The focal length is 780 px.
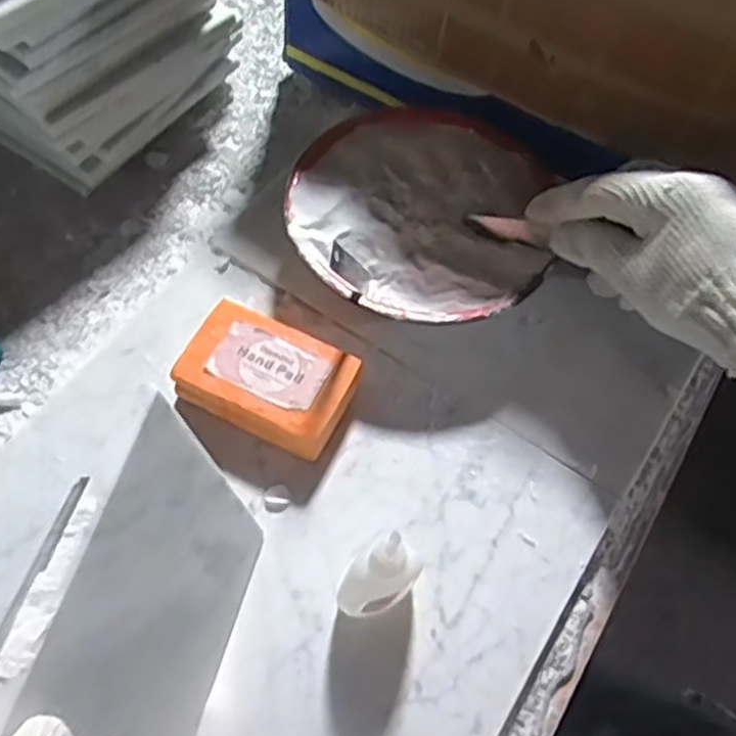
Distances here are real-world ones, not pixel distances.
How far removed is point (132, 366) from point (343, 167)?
0.18 meters

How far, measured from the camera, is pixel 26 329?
487 millimetres

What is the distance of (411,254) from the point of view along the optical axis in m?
0.47

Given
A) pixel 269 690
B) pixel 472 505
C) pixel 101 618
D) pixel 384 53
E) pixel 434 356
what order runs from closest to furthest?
pixel 101 618, pixel 269 690, pixel 472 505, pixel 434 356, pixel 384 53

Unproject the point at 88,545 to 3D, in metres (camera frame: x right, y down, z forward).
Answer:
(-0.096, 0.061, 0.267)

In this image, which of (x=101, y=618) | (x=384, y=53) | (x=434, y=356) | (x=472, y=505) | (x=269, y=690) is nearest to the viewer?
(x=101, y=618)

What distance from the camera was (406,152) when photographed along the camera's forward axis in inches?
19.64

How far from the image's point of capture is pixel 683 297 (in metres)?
0.38

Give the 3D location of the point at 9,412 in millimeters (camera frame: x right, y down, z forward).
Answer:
(-210, 26, 458)

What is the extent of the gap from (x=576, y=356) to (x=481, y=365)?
0.06m

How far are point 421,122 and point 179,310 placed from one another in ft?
0.66

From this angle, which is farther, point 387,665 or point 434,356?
point 434,356

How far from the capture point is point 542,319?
0.51 metres

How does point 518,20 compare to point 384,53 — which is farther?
point 384,53

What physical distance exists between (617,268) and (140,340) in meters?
0.28

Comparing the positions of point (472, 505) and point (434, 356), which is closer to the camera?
point (472, 505)

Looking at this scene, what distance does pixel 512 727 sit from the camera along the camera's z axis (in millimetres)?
393

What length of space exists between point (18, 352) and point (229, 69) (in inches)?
10.42

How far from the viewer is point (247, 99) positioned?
60.7 centimetres

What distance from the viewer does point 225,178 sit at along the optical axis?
561mm

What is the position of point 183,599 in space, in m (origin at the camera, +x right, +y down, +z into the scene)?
(-0.080, 0.100, 0.337)

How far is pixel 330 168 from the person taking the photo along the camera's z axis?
0.49 meters

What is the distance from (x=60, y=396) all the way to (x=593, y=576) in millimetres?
320
